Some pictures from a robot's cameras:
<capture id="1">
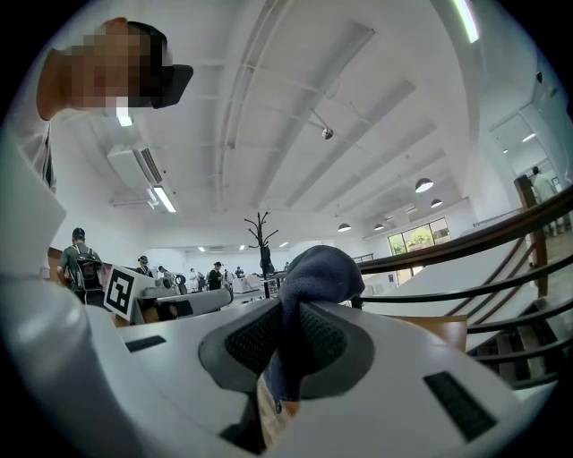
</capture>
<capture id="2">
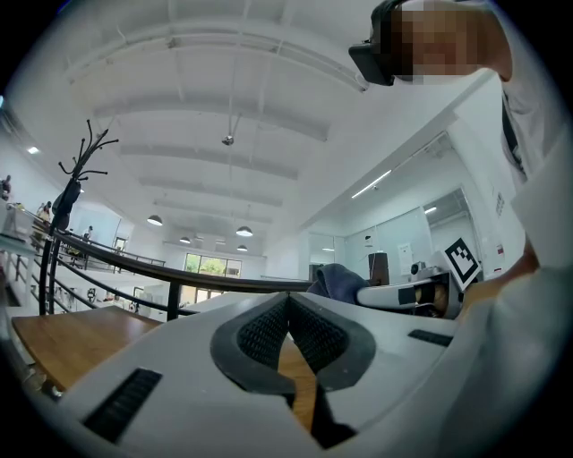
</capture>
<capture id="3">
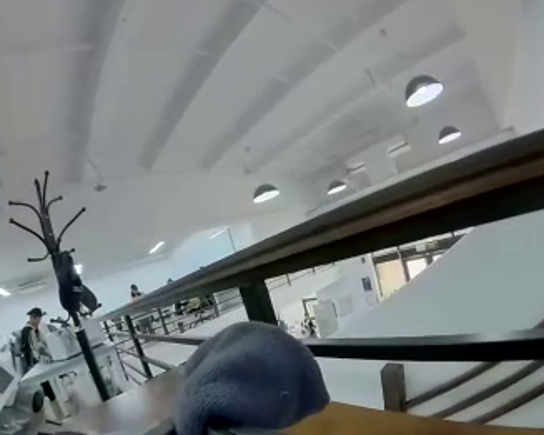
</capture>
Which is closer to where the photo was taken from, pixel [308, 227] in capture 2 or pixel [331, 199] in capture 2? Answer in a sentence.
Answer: Of pixel [331, 199] in capture 2 and pixel [308, 227] in capture 2, the one nearer the lens is pixel [331, 199] in capture 2.
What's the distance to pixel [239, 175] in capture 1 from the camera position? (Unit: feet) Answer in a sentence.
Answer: From the lens, pixel [239, 175] in capture 1 is about 13.0 feet away.
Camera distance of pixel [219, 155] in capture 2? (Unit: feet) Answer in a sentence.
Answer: The camera depth at pixel [219, 155] in capture 2 is 11.5 feet.
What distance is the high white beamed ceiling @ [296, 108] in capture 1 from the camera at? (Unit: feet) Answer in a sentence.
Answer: In camera coordinates, the high white beamed ceiling @ [296, 108] in capture 1 has a depth of 7.8 feet.
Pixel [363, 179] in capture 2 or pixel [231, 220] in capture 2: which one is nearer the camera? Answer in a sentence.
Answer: Of pixel [231, 220] in capture 2 and pixel [363, 179] in capture 2, the one nearer the lens is pixel [363, 179] in capture 2.
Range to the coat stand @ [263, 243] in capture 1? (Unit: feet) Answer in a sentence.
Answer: Seen from the camera, the coat stand @ [263, 243] in capture 1 lies at a depth of 5.8 feet.
